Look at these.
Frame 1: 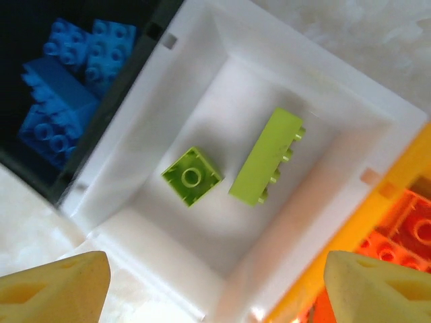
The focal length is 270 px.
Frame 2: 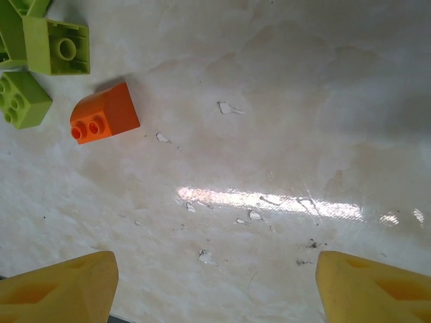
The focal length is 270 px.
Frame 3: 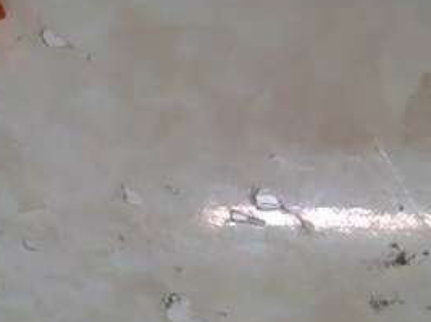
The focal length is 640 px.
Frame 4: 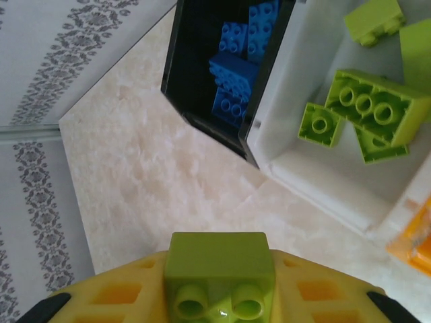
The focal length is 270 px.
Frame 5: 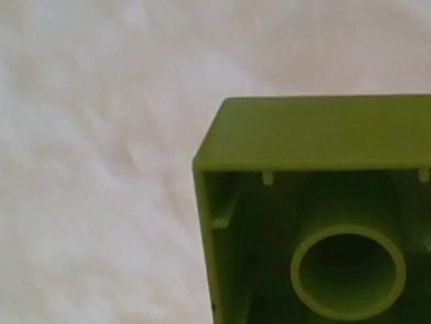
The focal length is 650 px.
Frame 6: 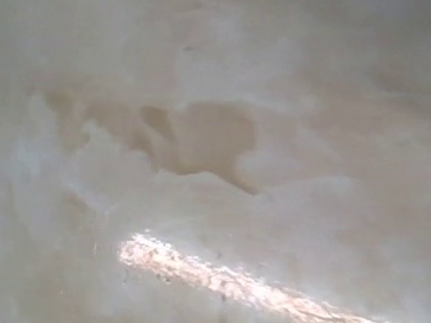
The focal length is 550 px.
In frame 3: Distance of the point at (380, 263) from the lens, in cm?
17.3

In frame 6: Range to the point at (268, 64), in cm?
16.9

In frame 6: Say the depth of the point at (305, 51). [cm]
16.4

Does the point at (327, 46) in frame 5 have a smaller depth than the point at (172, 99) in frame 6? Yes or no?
no

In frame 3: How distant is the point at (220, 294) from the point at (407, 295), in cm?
6.1

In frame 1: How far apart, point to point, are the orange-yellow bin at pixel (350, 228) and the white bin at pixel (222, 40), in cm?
12.7

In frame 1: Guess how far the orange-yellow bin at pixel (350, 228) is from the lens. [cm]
11.9

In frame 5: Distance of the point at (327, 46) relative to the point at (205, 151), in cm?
14.7

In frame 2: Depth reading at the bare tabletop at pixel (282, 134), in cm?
15.3

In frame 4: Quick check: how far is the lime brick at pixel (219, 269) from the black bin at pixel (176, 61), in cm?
23.5

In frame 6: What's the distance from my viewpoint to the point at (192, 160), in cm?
18.6

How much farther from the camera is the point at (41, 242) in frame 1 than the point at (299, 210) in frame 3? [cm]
6.2

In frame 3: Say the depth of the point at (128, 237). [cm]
21.6

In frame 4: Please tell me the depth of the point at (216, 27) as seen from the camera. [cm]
27.4

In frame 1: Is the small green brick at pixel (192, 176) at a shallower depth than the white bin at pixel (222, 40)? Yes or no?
no

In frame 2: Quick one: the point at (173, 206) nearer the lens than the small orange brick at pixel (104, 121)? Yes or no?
no

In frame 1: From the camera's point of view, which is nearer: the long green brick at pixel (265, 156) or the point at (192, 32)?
point at (192, 32)

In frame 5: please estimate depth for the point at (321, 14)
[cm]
21.3

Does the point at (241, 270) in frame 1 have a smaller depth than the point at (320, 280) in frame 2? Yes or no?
no

